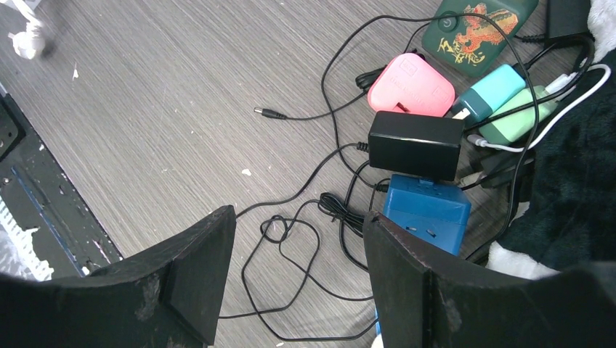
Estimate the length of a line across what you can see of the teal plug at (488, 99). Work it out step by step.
True size: about 2.7 cm
Edge pixels: (475, 82), (497, 110)
Apparent size = sqrt((497 - 475)^2 + (110 - 82)^2) = 36 px
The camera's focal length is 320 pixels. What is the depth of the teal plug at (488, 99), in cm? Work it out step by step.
Distance from the camera = focal length * true size / apparent size = 320 * 2.7 / 36 = 24.0 cm
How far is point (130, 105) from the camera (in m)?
0.383
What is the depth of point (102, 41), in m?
0.397
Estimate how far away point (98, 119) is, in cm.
39.6
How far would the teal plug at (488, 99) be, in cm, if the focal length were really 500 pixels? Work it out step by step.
Distance from the camera = focal length * true size / apparent size = 500 * 2.7 / 36 = 37.5 cm
